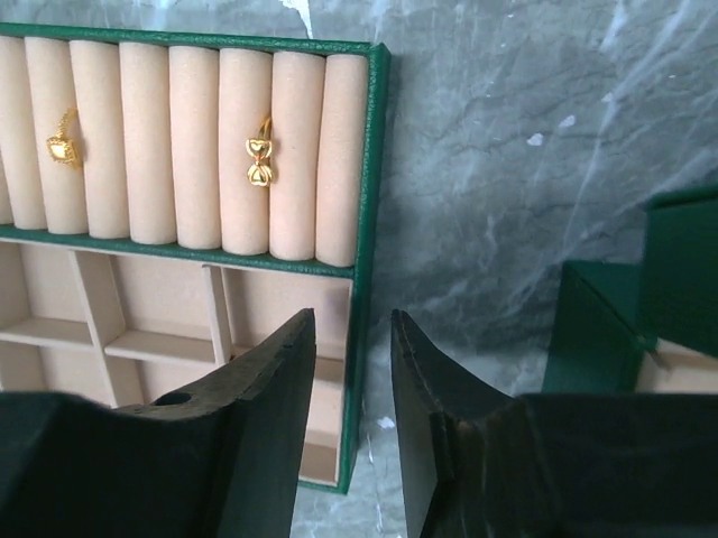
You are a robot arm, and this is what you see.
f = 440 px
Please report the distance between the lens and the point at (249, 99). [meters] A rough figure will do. 0.13
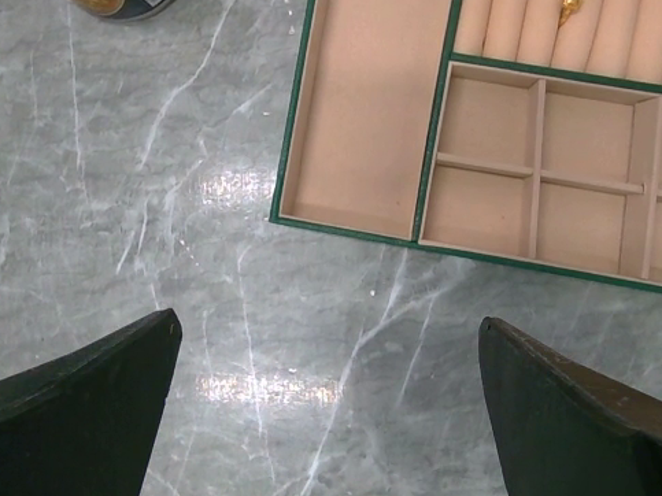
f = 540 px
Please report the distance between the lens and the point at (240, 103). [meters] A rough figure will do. 0.27
